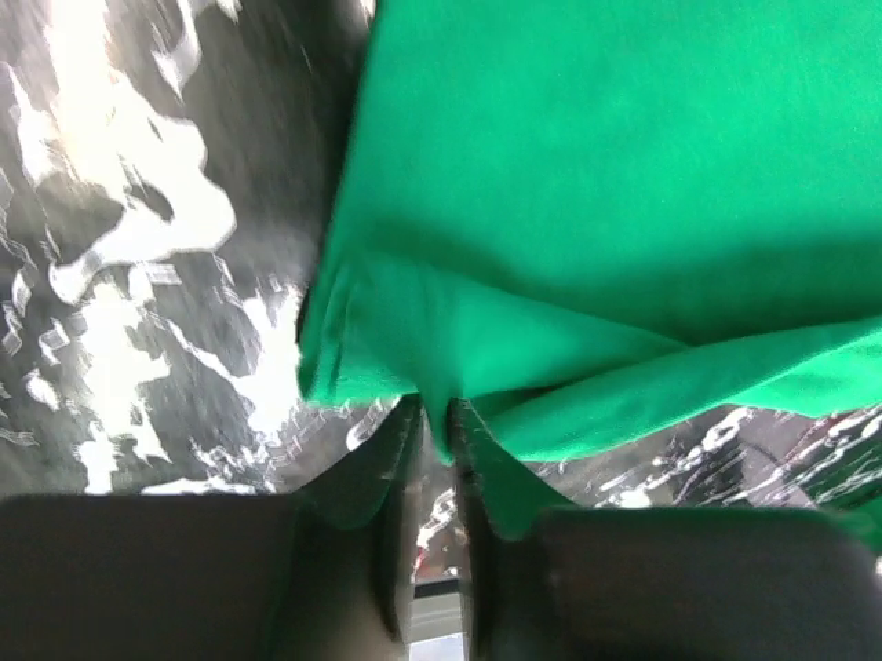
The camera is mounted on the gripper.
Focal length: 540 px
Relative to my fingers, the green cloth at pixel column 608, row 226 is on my right.
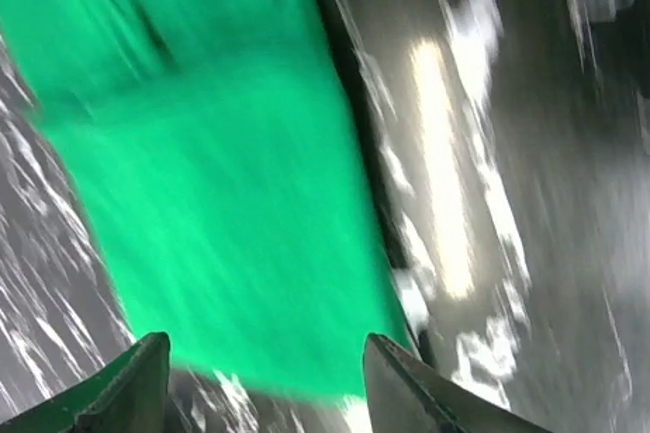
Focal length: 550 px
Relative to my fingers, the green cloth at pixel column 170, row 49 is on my left.
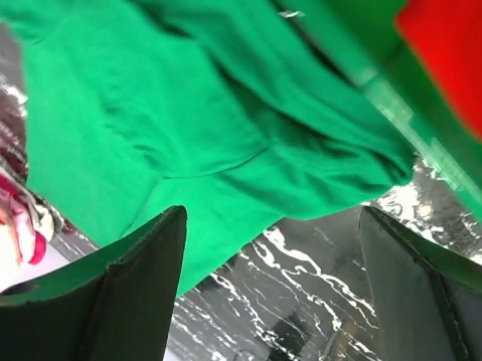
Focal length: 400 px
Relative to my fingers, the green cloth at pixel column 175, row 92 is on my left.
